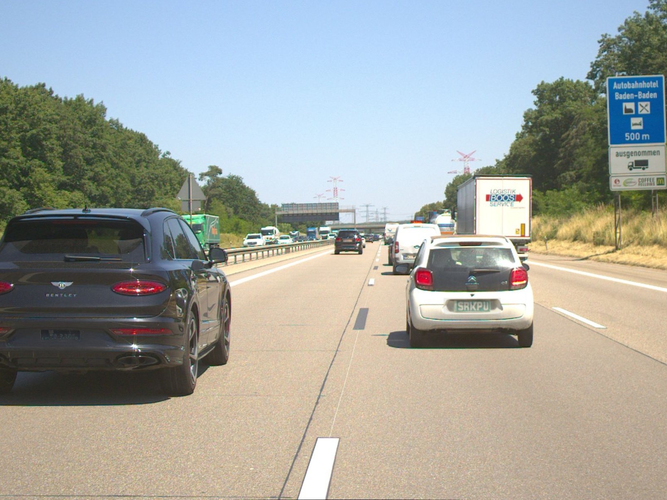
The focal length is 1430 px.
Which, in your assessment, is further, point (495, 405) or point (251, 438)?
point (495, 405)

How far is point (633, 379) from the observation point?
14155mm

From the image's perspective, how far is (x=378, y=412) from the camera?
11711mm

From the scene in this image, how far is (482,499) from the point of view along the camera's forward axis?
26.0ft

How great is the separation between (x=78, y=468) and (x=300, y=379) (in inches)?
216

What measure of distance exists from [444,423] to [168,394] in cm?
215

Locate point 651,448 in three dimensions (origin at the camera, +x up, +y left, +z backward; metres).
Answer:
(-1.35, -2.16, -9.71)

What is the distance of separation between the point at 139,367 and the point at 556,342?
9.53m

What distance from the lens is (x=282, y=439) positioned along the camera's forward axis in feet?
33.6

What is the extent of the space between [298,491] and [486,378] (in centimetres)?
635

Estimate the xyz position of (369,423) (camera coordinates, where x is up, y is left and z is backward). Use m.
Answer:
(-1.33, -0.28, -11.02)

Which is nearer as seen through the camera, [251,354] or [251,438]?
[251,438]

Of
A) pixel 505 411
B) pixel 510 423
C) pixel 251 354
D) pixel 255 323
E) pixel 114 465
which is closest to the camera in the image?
pixel 114 465

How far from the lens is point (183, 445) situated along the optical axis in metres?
9.98

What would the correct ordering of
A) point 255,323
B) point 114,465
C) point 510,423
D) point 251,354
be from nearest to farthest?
1. point 114,465
2. point 510,423
3. point 251,354
4. point 255,323

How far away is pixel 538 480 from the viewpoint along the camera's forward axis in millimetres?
8464

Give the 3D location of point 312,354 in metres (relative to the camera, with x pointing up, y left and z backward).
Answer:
(-1.25, 0.25, -17.11)

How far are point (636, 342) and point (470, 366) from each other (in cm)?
392

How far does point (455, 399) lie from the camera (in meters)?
12.7

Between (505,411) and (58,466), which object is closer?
(58,466)

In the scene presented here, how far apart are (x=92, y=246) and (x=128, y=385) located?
1.05 metres

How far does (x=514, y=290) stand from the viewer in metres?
16.9

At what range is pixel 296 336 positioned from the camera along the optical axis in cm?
1967
